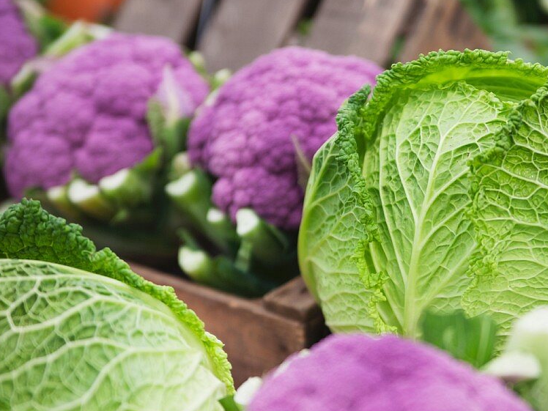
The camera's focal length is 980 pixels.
How far is the purple cauliflower floret at (93, 111) to the green savoy cabbage at (489, 201)?
Answer: Straight line: 0.349 m.
Find the distance between the green savoy cabbage at (489, 201) and the camera.
Answer: Roughly 0.486 m.
